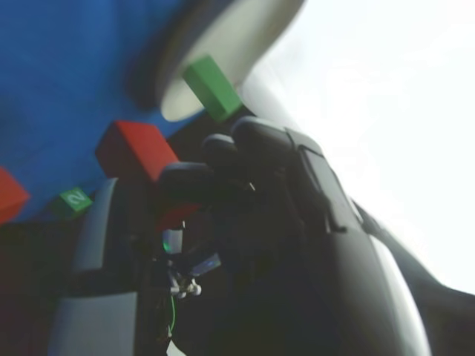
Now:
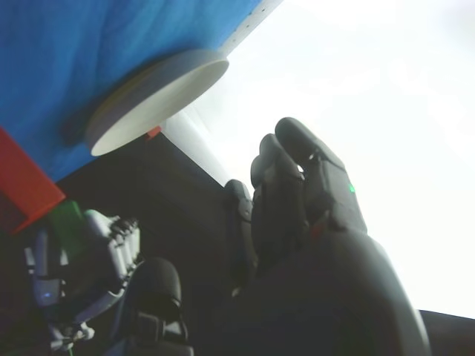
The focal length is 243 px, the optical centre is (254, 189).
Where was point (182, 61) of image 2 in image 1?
out of view
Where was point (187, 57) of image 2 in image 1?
out of view
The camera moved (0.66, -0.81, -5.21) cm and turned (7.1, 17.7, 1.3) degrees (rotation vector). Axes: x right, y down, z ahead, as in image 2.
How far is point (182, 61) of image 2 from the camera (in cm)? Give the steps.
Match in image 1: out of view, so can't triangulate
Estimated depth ≈ 21.7 cm
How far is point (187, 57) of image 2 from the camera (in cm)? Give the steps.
Match in image 1: out of view, so can't triangulate
Estimated depth ≈ 22.0 cm
